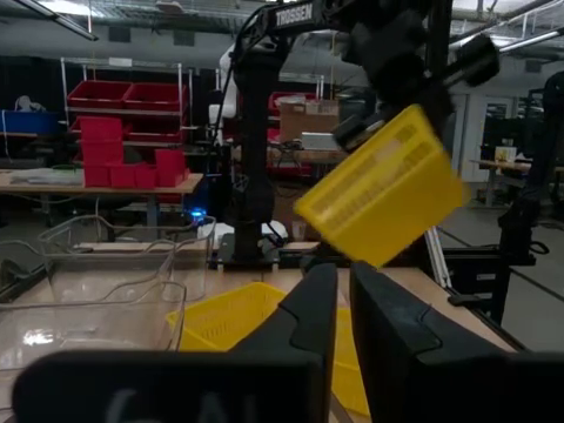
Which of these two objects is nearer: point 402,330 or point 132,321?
point 402,330

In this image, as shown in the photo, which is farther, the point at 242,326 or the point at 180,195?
the point at 180,195

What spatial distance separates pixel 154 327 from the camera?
1.718 feet

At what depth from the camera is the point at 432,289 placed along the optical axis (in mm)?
655

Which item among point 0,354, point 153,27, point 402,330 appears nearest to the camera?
point 402,330

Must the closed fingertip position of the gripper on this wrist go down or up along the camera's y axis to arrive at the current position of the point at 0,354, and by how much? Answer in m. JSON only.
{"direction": "down", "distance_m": 0.143}

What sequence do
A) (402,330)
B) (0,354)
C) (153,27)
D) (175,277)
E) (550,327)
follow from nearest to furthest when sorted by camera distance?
1. (402,330)
2. (0,354)
3. (175,277)
4. (550,327)
5. (153,27)

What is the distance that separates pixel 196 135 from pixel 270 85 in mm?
3287

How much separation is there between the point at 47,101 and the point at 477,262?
16.377ft

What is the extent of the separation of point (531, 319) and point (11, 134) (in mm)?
4476

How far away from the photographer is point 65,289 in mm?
619

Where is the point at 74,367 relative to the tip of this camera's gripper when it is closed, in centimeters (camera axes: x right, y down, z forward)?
(-3.8, -0.6, -7.3)

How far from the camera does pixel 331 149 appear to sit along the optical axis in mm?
2182

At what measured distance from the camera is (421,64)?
1.195ft

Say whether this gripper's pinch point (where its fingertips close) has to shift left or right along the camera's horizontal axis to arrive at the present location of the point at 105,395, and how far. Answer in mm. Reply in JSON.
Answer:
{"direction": "left", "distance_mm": 35}

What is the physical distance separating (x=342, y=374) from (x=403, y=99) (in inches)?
11.40

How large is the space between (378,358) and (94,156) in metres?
2.393

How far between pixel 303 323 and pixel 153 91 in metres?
3.995

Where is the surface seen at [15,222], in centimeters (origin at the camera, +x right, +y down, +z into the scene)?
(-239.1, 10.3, 362.0)

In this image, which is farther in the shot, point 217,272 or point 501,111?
point 501,111

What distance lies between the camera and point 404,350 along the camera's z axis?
2.48 inches

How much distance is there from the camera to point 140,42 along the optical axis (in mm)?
4723

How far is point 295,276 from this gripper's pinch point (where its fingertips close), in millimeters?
616

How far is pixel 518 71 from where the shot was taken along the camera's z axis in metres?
4.344

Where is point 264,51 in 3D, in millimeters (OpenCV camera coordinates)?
(-27, -267, 638)

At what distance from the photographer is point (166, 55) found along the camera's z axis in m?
4.750

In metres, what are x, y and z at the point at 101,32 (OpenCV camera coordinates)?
(-2.122, -2.122, 4.681)
